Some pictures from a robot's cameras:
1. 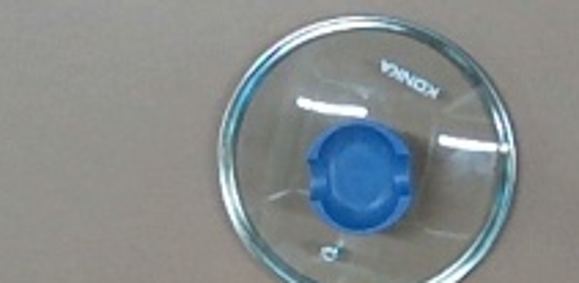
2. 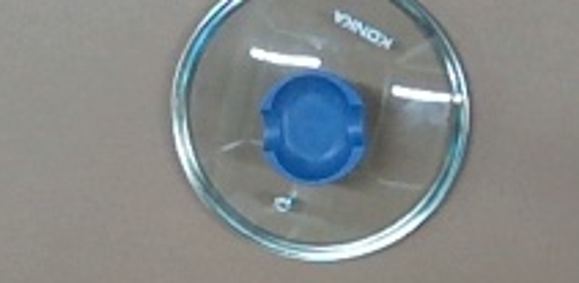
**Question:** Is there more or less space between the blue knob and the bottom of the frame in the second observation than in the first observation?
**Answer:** more

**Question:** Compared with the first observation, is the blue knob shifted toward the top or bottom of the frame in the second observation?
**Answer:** top

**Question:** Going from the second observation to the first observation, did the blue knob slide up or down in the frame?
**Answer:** down

